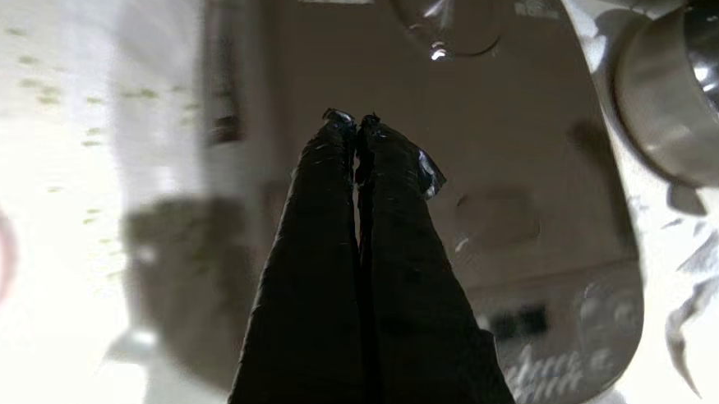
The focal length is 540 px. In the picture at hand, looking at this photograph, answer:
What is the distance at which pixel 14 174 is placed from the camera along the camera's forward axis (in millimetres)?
380

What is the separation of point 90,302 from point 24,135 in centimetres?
14.2

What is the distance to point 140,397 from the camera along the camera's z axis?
1.251 feet

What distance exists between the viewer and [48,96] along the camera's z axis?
1.345 feet

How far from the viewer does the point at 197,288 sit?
425 millimetres

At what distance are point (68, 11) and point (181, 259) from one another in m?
0.242

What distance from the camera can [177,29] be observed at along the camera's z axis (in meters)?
0.479

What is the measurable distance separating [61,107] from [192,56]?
0.417 ft

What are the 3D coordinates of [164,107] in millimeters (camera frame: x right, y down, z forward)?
(-173, -84, 457)

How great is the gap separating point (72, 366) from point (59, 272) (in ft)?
0.226

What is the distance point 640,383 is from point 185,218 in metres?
0.473

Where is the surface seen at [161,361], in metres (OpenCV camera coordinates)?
(-0.150, 0.121, 0.395)

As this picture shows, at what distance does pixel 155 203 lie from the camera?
16.87 inches

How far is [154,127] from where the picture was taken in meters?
0.448

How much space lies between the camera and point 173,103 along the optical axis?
463 mm

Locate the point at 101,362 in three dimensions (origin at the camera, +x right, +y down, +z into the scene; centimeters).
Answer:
(-18.7, 11.7, 37.4)

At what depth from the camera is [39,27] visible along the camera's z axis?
16.61 inches

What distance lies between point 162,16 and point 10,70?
0.140 m
